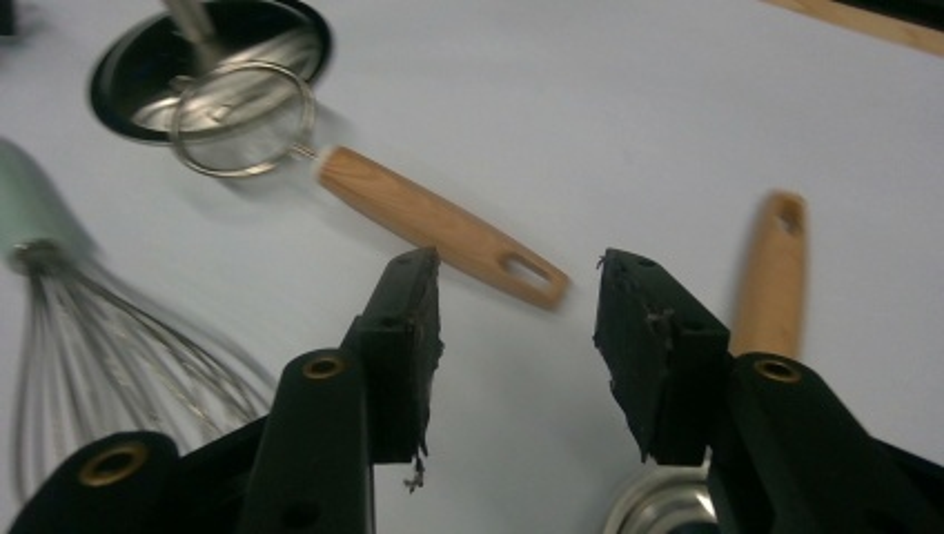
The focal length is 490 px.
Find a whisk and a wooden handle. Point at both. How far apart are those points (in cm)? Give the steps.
Whisk: at (119, 374), depth ~ 19.5 cm
Wooden handle: at (408, 208), depth ~ 20.6 cm
Difference across the image ~ 13.5 cm
Depth difference = 20.6 - 19.5 = 1.1 cm
Total distance = sqrt(difference across the image**2 + depth difference**2) = sqrt(13.5**2 + 1.1**2) = 13.5 cm
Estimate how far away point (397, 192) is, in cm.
20.8
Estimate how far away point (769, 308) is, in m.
0.179
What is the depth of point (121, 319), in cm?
20.8
